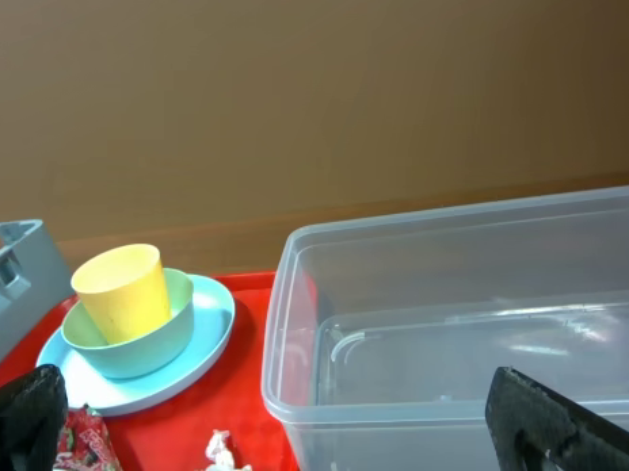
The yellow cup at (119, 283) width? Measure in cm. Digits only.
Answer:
6.5
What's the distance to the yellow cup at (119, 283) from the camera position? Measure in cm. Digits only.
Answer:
35.1
